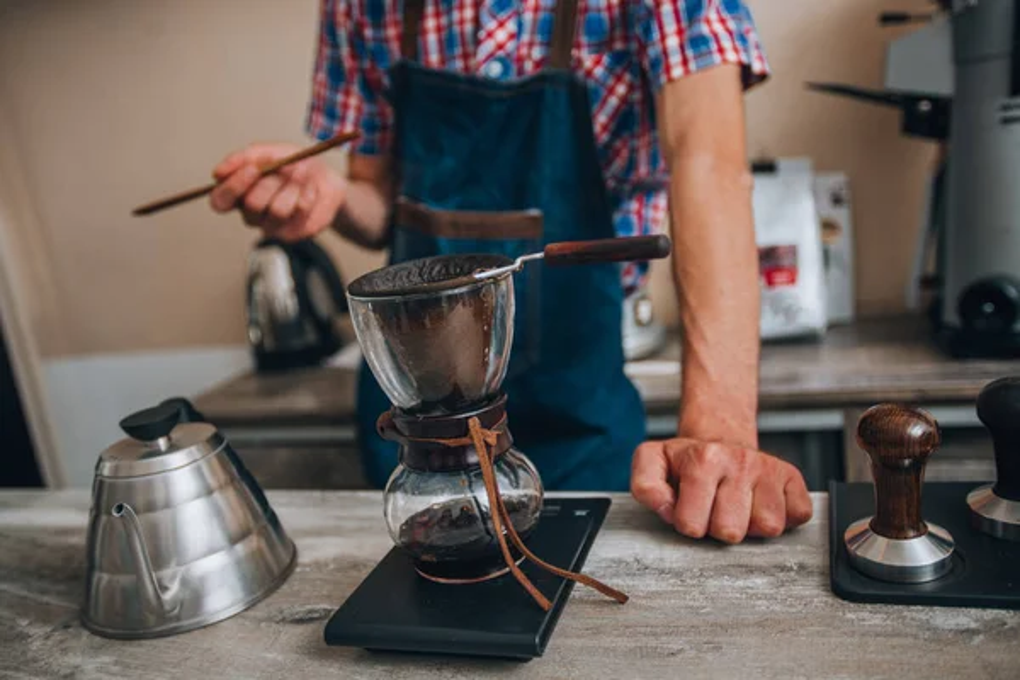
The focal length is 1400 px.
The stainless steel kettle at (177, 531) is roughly 0.142 m across.
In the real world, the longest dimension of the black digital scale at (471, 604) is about 0.170 m.
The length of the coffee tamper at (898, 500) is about 0.100 m.
